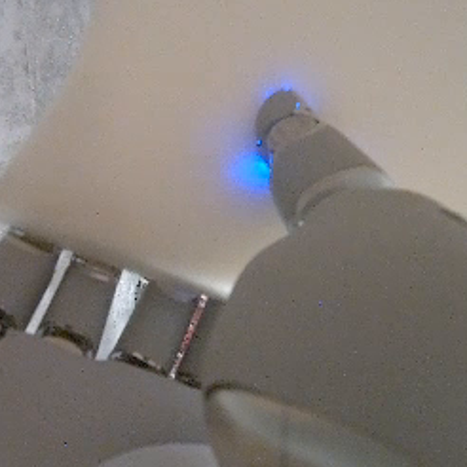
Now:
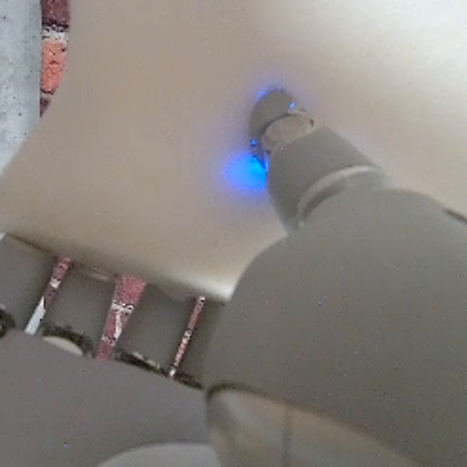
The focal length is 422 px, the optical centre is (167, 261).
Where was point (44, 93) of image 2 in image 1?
hidden
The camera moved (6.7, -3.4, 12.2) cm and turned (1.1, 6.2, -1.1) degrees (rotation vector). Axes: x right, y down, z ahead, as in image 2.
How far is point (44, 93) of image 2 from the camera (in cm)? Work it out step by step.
Same point in image 1: hidden, so can't triangulate
Depth ≈ 56.1 cm
